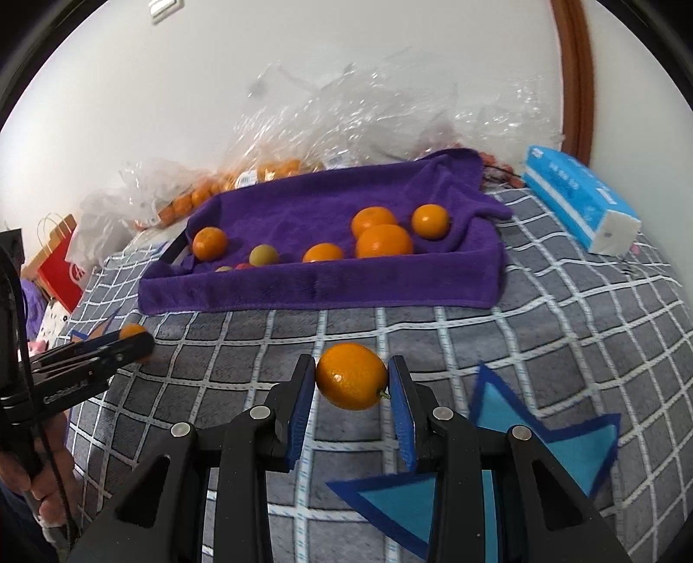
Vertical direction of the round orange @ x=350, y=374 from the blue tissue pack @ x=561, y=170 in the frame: down
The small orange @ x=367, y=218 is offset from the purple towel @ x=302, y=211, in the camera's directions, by 75 mm to the right, 36 mm down and 90 mm back.
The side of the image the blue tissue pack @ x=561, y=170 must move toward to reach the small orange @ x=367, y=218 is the left.
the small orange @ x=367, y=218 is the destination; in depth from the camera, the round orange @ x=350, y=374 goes farther
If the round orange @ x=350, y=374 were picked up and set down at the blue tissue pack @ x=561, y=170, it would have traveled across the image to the right.
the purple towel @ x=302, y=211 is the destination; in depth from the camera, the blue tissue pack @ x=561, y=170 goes farther
